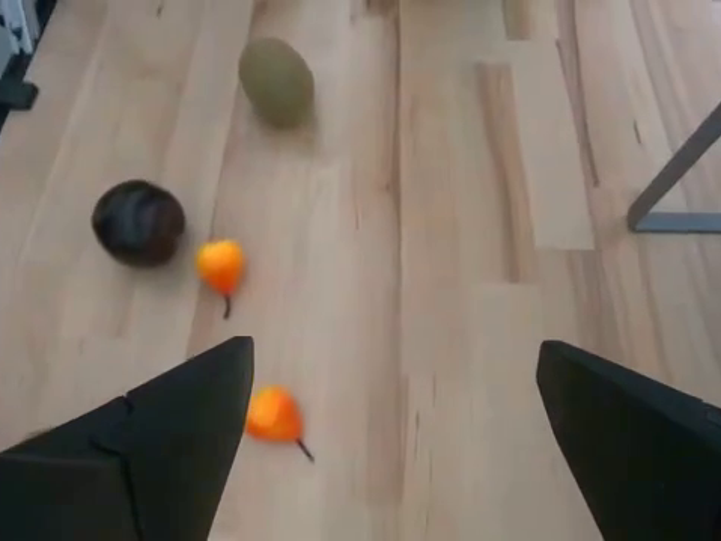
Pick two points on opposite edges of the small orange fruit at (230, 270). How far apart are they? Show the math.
Actual size: about 2.7 cm
Opposite edges: (208, 285), (244, 262)
Apparent size = sqrt((244 - 208)^2 + (285 - 262)^2) = 43 px
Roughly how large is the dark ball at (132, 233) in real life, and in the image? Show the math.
Actual size: about 5.3 cm
Opposite edges: (121, 260), (153, 186)
Apparent size = sqrt((153 - 121)^2 + (260 - 186)^2) = 81 px
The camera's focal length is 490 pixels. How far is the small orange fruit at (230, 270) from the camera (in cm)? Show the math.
Distance from the camera = focal length * actual size / apparent size = 490 * 2.7 / 43 = 30.8 cm
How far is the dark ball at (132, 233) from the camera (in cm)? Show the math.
Distance from the camera = focal length * actual size / apparent size = 490 * 5.3 / 81 = 32.1 cm
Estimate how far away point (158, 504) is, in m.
0.063
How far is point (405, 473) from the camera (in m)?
0.281
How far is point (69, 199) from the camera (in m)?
0.374
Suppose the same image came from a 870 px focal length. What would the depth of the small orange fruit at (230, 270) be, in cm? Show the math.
Distance from the camera = focal length * actual size / apparent size = 870 * 2.7 / 43 = 54.6 cm
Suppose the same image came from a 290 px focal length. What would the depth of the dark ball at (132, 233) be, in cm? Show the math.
Distance from the camera = focal length * actual size / apparent size = 290 * 5.3 / 81 = 19.0 cm
